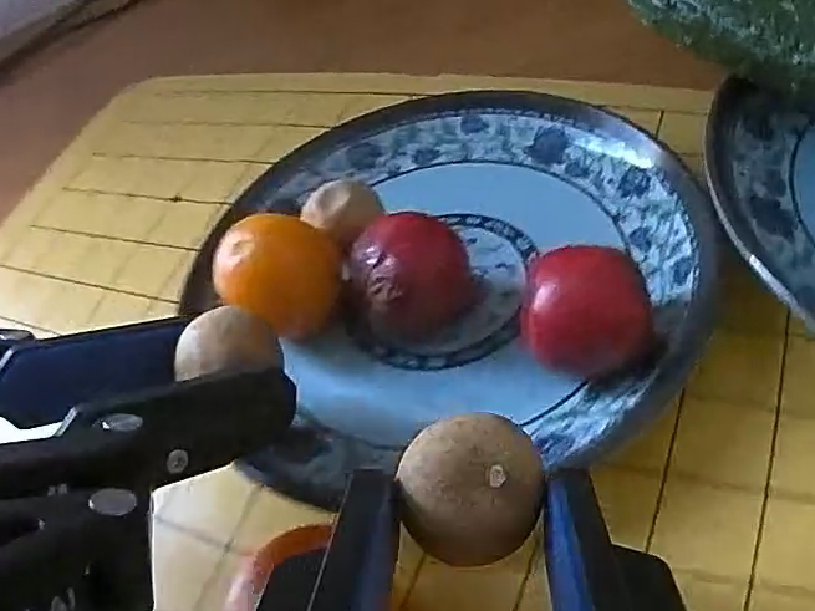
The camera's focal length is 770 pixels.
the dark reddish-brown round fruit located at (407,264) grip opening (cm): 2.8
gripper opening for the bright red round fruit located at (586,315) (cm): 2.8
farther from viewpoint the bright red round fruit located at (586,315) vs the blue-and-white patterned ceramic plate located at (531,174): blue-and-white patterned ceramic plate
